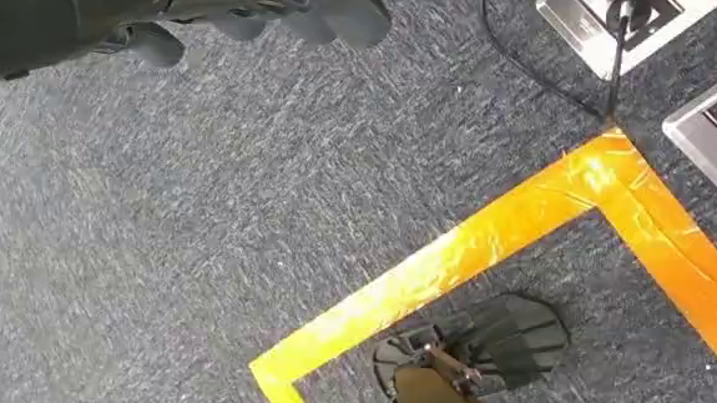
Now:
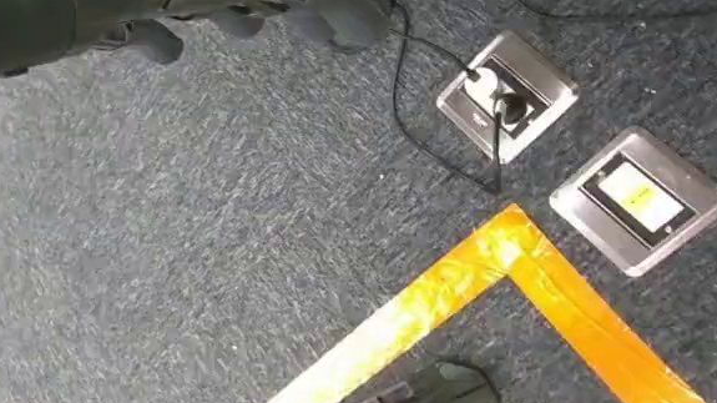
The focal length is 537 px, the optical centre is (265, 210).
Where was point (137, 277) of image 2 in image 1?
[179, 185]
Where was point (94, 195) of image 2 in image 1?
[134, 96]
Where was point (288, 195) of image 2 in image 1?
[349, 105]
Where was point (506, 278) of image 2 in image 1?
[595, 211]
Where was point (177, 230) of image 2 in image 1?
[223, 137]
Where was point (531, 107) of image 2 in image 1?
[657, 13]
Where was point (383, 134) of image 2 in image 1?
[466, 39]
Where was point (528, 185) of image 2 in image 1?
[637, 106]
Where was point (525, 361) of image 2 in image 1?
[604, 300]
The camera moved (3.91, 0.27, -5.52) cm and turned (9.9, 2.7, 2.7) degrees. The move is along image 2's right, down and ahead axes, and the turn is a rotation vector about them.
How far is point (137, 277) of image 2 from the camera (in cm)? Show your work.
Same point in image 1: (179, 185)
Lens distortion: small
Without the rotation = (179, 185) rotated by (-9.9, -2.7, -2.7) degrees = (153, 283)
Parallax in x = 153 − 137 = 16 px
Pixels from centre = 153 − 265 = -112 px
Depth = (focal length × move right − pixels from centre × move ahead) ÷ parallax = (537 × 3.91 − (-112) × (-5.52)) ÷ 16 = (2099.67 − 618.24) ÷ 16 = 1481.43 ÷ 16 = 92.6 cm
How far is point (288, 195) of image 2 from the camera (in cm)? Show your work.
Same point in image 1: (349, 105)
Lens distortion: small
Without the rotation = (349, 105) rotated by (-9.9, -2.7, -2.7) degrees = (319, 196)
Parallax in x = 319 − 288 = 31 px
Pixels from centre = 319 − 265 = 54 px
Depth = (focal length × move right − pixels from centre × move ahead) ÷ parallax = (537 × 3.91 − 54 × (-5.52)) ÷ 31 = (2099.67 − (-298.08)) ÷ 31 = 2397.75 ÷ 31 = 77.3 cm
